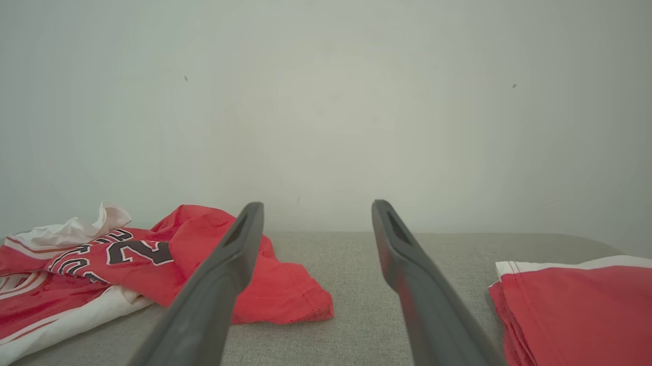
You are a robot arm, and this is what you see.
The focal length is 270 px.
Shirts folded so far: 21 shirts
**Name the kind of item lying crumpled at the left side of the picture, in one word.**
Jersey

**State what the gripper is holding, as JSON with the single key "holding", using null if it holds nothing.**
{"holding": null}

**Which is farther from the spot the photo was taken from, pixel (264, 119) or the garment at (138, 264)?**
pixel (264, 119)

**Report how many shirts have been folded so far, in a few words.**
21 shirts

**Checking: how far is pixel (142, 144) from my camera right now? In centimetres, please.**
56.6

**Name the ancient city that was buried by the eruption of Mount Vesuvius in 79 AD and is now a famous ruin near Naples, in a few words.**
Pompeii

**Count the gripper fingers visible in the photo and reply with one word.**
Two

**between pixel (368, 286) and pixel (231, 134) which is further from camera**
pixel (231, 134)

